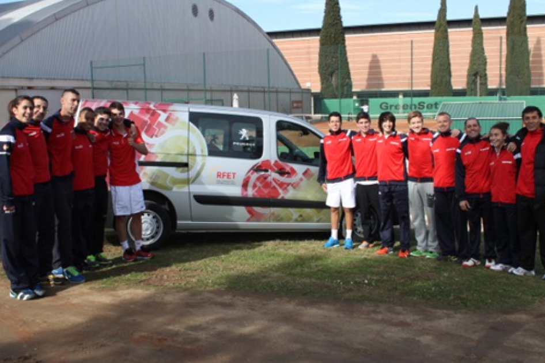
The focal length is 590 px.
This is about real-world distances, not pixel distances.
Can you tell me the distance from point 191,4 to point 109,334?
2989 centimetres

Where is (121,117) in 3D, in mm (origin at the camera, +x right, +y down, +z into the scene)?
(-1955, -834, 7688)

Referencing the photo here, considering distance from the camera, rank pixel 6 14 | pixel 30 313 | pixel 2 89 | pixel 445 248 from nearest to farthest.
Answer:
pixel 30 313 < pixel 445 248 < pixel 2 89 < pixel 6 14

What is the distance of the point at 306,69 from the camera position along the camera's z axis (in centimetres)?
5381

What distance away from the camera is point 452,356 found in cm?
471

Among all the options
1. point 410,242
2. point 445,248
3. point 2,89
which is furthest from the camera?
point 2,89

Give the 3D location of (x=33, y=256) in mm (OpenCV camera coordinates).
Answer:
(-2553, 796, 6316)

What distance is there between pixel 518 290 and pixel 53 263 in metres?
5.25

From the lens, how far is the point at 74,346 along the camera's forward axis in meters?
4.88

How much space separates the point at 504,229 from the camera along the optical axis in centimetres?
730

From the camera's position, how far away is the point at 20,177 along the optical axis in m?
6.09

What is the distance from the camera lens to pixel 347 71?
34.4 meters

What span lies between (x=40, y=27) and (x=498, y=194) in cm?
2018

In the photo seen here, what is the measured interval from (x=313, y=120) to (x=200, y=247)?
20110 mm

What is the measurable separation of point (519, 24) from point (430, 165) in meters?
38.2

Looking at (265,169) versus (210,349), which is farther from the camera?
(265,169)

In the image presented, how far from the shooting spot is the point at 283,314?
18.7 ft

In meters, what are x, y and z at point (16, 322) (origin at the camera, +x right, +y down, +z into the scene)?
(-2.37, 1.31, 5.49)

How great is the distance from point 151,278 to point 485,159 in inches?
171

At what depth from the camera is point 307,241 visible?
9281mm

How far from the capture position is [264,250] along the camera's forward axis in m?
8.47

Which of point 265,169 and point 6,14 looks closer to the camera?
point 265,169
